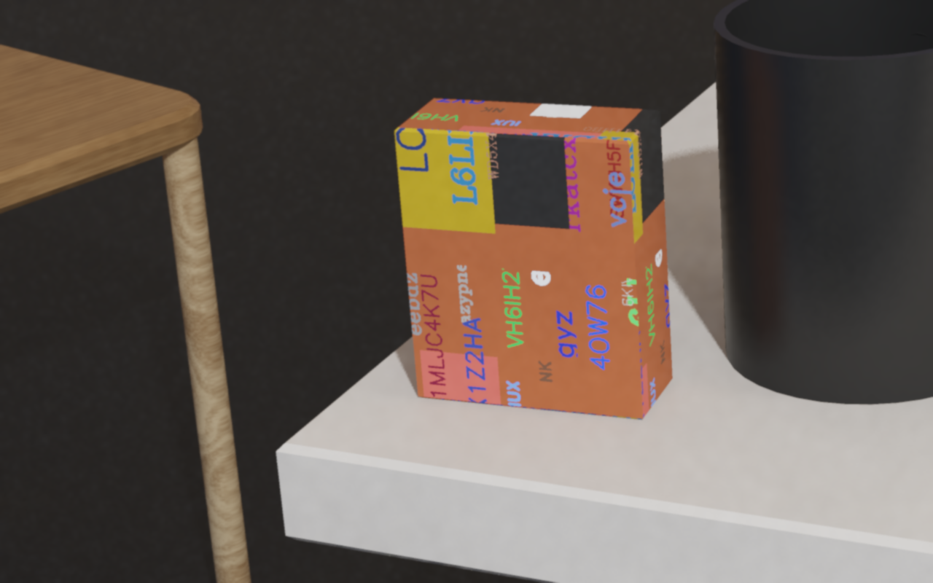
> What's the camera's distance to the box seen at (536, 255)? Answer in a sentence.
The camera is separated from the box seen at (536, 255) by 66.2 cm.
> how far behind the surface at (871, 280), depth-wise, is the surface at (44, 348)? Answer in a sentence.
The front-to-back separation from the surface at (871, 280) back to the surface at (44, 348) is 197.7 cm.
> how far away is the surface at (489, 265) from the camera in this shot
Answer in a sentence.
From where the picture was taken, the surface at (489, 265) is about 66.9 cm away.
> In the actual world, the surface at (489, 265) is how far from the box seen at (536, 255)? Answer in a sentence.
Measured in 3D, the distance from the surface at (489, 265) to the box seen at (536, 255) is 1.5 cm.
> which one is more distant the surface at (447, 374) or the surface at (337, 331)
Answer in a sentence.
Of the surface at (447, 374) and the surface at (337, 331), the one with the larger depth is the surface at (337, 331).
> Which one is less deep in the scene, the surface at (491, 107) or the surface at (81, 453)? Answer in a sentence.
Comparing how far the surface at (491, 107) and the surface at (81, 453) are from the camera, the nearer is the surface at (491, 107).
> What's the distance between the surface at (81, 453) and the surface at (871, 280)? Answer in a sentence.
The vector from the surface at (81, 453) to the surface at (871, 280) has a length of 180.0 cm.
